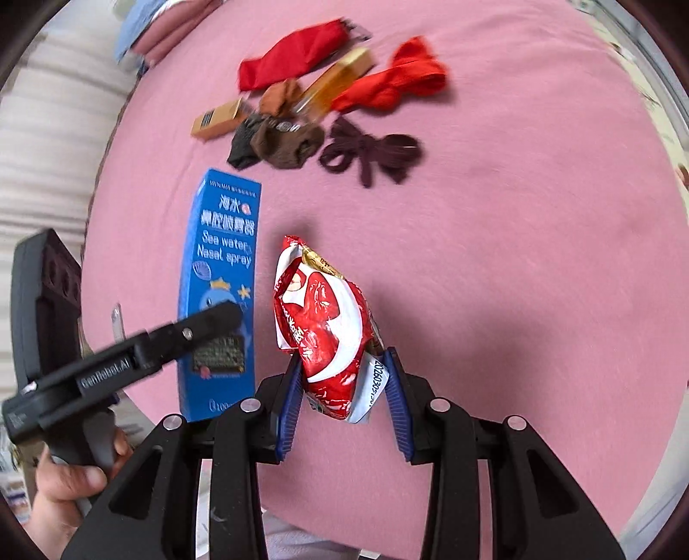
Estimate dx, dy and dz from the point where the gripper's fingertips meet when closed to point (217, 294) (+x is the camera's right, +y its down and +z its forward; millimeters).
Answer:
(-86, -33, 36)

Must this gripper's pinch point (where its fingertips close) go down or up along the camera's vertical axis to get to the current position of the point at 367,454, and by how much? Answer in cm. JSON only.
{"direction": "down", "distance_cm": 12.8}

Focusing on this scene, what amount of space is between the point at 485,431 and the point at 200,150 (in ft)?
1.732

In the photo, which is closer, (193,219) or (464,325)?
(193,219)

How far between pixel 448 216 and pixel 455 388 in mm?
147

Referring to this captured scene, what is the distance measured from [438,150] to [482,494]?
33.4cm

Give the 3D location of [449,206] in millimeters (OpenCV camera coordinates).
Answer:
(92, -72, 208)

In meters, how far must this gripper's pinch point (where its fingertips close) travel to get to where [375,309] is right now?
0.109

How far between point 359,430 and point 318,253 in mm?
181

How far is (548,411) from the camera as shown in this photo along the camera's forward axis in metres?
0.159

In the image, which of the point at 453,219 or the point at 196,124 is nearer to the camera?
the point at 453,219

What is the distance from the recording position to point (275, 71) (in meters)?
0.290

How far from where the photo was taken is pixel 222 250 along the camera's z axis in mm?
171

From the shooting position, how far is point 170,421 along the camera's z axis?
6.4cm

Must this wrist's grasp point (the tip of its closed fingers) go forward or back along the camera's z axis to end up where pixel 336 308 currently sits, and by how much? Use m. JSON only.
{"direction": "back", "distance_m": 0.021}

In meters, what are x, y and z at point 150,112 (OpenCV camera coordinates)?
(-0.695, -0.638, 0.594)

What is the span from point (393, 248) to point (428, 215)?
43 millimetres

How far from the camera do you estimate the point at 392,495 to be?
210 mm

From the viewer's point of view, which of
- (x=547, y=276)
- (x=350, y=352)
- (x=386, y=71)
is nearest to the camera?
(x=350, y=352)

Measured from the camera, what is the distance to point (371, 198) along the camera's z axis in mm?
239

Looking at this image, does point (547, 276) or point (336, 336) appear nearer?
point (336, 336)

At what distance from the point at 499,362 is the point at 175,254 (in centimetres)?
47.3

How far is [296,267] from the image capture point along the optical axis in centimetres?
11.7

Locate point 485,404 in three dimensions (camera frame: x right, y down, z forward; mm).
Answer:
(121, 97, 186)

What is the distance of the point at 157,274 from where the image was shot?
411mm

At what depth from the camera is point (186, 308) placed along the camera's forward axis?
0.489ft

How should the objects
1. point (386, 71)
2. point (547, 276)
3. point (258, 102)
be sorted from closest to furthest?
point (547, 276) < point (386, 71) < point (258, 102)
